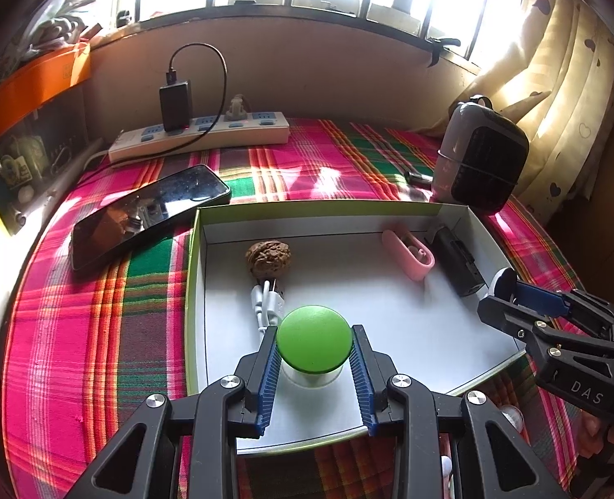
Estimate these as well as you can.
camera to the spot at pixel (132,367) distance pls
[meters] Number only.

0.114

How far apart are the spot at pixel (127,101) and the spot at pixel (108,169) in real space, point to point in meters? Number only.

0.197

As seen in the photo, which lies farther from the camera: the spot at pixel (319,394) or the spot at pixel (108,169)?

spot at pixel (108,169)

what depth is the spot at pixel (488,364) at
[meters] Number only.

0.139

